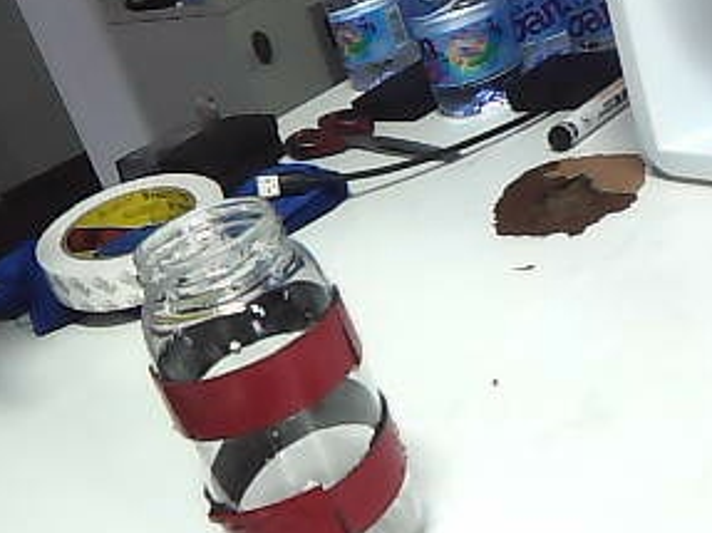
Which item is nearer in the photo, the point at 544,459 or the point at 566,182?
the point at 544,459

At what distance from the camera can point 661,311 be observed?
0.46m

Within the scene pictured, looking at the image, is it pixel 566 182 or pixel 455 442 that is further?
pixel 566 182

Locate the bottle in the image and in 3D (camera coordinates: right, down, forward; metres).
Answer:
(276, 412), at (-0.022, 0.041, 0.311)

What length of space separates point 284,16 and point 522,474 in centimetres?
169.2

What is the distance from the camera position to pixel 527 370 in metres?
0.45

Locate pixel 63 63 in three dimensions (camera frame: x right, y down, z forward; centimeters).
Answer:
(-63.0, -43.7, 244.8)

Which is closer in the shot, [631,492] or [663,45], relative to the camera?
[631,492]

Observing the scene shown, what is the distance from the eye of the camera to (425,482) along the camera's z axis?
405mm

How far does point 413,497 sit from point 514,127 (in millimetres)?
389

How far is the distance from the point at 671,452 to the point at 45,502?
10.51 inches

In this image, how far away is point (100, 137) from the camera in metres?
2.51

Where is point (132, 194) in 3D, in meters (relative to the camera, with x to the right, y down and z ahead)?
(-0.139, -0.045, 0.705)

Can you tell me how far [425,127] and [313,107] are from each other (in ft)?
0.55

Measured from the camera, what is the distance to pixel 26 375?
618 millimetres

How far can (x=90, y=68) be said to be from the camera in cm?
237.1

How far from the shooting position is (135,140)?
7.846ft

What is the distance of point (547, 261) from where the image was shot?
53.1 centimetres
